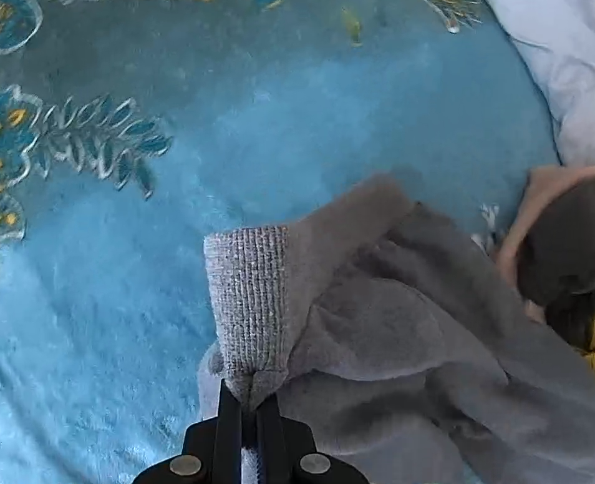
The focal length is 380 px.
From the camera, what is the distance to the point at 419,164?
31.2cm

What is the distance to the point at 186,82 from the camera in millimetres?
241

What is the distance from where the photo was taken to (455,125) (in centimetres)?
33.6

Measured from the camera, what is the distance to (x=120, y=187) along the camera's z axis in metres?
0.218

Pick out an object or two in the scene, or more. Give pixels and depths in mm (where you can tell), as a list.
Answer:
- ribbed grey cuff [249,300]: 106 mm
- sheet [555,0]
- grey sweatshirt [430,350]
- blanket [131,250]: 217 mm

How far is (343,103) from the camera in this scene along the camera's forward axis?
288mm

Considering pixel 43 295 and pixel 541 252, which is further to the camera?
pixel 541 252

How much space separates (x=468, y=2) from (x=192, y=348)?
0.489 metres

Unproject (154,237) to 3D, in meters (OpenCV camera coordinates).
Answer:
(-0.086, -0.004, 0.224)

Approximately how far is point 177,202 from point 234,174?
0.137ft

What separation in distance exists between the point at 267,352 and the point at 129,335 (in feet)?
0.468

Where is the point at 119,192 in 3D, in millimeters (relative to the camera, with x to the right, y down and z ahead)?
(-108, -33, 217)

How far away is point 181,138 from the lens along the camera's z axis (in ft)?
0.774

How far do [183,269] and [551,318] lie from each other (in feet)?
1.183

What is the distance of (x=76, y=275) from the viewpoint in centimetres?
20.2

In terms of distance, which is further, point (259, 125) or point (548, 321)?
point (548, 321)

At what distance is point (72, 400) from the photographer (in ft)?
0.629

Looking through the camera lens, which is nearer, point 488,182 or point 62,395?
point 62,395
